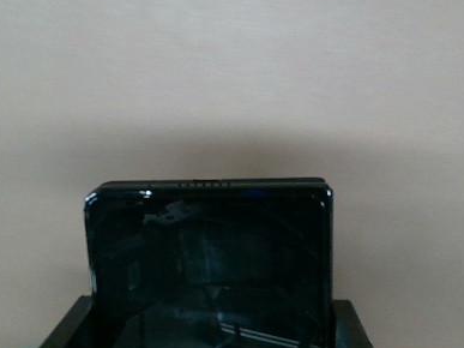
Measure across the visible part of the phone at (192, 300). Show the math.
Actual size ≈ 6.9 cm
Endpoints: (93, 302), (330, 299)
Size in the image = √((330 - 93)² + (302 - 299)²) = 237 px
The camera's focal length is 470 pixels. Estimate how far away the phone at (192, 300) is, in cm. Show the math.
Depth = focal length × actual size / size in the image = 470 × 6.9 / 237 = 13.7 cm
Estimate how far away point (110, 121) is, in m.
0.21
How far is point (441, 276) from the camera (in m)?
0.22
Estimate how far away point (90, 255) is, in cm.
13.6
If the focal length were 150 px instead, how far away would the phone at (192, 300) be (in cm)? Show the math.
Depth = focal length × actual size / size in the image = 150 × 6.9 / 237 = 4.4 cm
